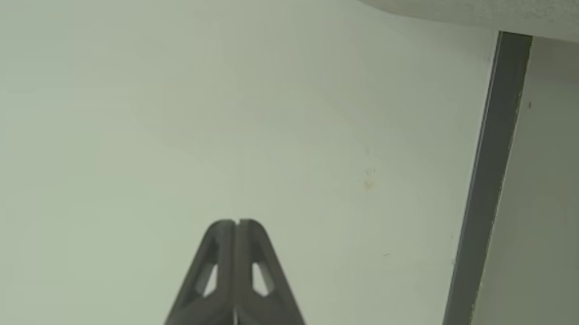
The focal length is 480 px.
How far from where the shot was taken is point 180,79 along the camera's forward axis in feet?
1.913

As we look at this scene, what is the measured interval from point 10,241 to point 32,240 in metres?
0.027

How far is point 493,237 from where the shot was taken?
2.590 ft

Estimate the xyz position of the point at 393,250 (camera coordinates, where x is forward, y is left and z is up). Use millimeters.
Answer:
(763, -163, -140)

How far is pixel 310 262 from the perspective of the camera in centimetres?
72.9

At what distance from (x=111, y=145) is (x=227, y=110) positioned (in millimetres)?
149

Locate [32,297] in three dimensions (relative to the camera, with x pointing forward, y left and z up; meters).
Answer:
(0.622, 0.355, -0.184)

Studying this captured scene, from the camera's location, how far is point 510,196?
2.465 ft

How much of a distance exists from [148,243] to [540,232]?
21.67 inches

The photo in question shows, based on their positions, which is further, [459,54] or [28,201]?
[459,54]

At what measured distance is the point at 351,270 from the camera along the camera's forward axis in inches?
29.82

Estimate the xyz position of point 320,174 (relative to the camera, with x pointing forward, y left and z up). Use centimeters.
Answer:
(67.9, -4.1, -1.7)

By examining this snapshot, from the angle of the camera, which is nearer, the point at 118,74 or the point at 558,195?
the point at 118,74

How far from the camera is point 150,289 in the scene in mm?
675

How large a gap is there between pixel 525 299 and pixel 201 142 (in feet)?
1.742

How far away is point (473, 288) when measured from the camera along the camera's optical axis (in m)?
0.829

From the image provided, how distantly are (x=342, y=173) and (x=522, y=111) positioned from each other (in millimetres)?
271

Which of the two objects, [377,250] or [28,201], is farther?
[377,250]

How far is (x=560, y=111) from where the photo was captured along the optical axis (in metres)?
0.653

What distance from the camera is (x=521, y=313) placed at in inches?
28.86

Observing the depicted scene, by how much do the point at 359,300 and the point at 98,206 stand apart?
0.438 metres
